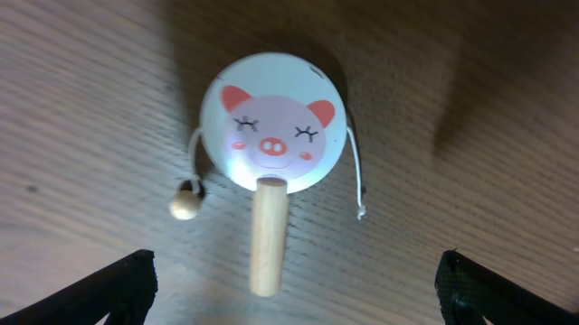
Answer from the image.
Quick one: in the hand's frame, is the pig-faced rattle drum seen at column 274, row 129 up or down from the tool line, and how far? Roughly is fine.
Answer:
up: 4 cm
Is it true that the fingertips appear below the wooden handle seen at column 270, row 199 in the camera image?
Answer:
yep
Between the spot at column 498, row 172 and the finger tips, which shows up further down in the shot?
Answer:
the finger tips
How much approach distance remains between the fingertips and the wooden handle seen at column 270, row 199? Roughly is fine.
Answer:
roughly 2 cm
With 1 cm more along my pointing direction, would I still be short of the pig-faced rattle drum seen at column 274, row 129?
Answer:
yep
